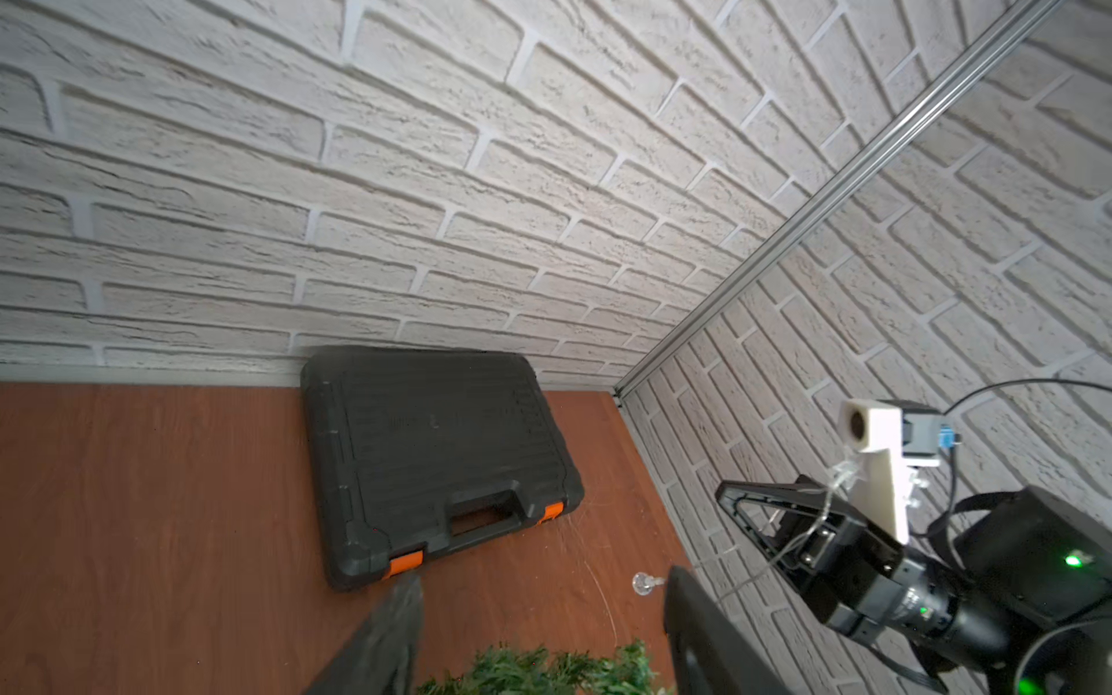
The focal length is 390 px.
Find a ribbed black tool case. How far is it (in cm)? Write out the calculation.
Pixel: (434, 435)
Edge pixels: (314, 478), (543, 398)
Apparent span = sqrt((543 - 314)^2 + (478 - 398)^2) = 243 px
Real span: about 35.1 cm
Depth = focal length * real span / apparent span = 390 * 35.1 / 243 = 56.3 cm
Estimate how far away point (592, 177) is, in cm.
49.3
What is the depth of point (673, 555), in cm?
74.3
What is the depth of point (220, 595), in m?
0.39
